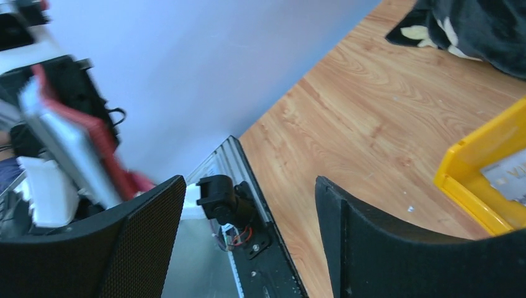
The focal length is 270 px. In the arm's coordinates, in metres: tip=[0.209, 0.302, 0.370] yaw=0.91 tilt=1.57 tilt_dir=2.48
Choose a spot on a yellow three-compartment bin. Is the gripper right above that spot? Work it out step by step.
Yellow three-compartment bin: at (497, 139)
Spot straight below the gripper: (409, 294)
Gap right in the picture ≈ 0.176 m
Gap up in the picture ≈ 0.153 m
Picture right, in the arm's axes = (cos(yaw), sin(yaw)) = (cos(0.91), sin(0.91)) = (0.614, 0.790)
Picture up, in the arm's axes = (-sin(yaw), cos(yaw)) = (-0.790, 0.614)
Move = gap right · picture right + gap up · picture up = 0.176 · (0.614, 0.790) + 0.153 · (-0.790, 0.614) = (-0.013, 0.233) m
Goal = tip + move = (0.209, 0.302) + (-0.013, 0.233) = (0.196, 0.535) m
Distance to move = √((-0.013)² + 0.233²) = 0.233 m
Lined up (within 0.02 m)? 0.233 ≥ 0.02, so no
